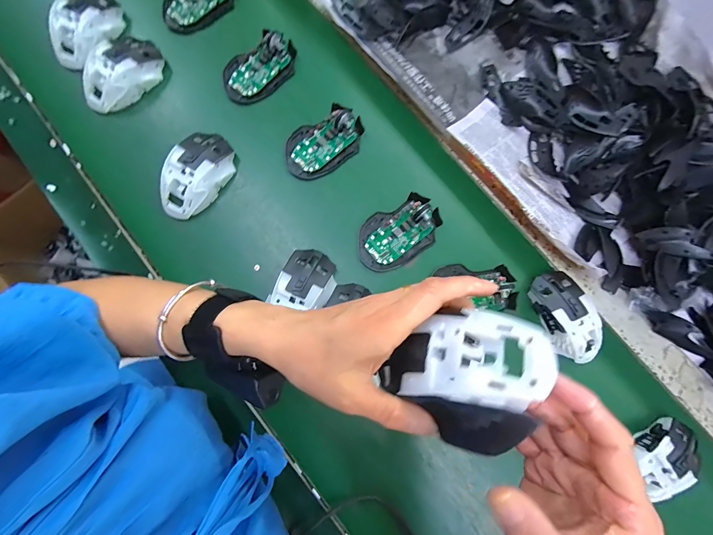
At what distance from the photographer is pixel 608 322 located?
16.43 inches

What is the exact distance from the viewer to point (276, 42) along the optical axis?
44.8 centimetres

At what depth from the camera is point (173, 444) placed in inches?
8.79

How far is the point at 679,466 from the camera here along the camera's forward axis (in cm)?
35.0

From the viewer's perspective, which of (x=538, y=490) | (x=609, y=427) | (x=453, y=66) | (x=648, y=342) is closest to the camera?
(x=609, y=427)

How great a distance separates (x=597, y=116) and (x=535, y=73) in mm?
102

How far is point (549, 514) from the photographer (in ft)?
0.638

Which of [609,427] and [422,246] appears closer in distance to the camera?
[609,427]

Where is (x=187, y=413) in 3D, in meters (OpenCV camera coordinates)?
(-0.137, 0.118, 0.258)

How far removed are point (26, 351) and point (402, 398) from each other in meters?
0.216

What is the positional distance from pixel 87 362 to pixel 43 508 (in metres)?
0.093

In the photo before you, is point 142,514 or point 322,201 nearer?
point 142,514

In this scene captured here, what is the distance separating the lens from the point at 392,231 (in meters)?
0.416

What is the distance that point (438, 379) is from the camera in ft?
0.592

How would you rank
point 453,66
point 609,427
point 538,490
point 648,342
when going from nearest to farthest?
point 609,427 < point 538,490 < point 648,342 < point 453,66

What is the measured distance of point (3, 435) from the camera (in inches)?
5.65

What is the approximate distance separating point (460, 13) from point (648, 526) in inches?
23.91

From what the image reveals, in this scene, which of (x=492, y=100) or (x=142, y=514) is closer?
(x=142, y=514)

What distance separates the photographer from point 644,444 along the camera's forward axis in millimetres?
370

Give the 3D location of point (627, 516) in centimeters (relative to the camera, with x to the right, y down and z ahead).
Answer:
(12.9, 11.9, 15.3)

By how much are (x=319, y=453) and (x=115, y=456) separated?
0.238 meters

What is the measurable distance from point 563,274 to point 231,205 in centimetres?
43.8

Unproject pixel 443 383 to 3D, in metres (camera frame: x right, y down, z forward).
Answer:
(0.048, 0.064, 0.179)
